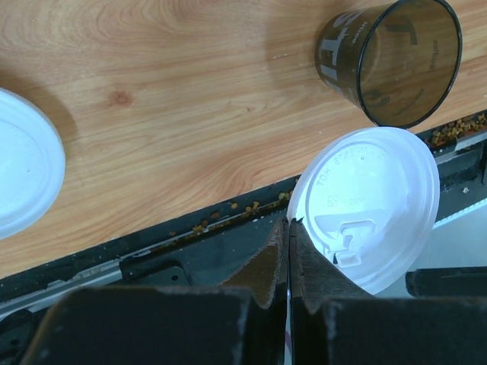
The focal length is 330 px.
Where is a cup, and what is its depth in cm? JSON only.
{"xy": [388, 46], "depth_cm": 28.8}
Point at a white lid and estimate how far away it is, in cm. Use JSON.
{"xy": [14, 153], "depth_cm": 19.9}
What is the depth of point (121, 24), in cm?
22.3
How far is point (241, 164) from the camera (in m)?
0.31
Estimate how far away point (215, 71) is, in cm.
26.2
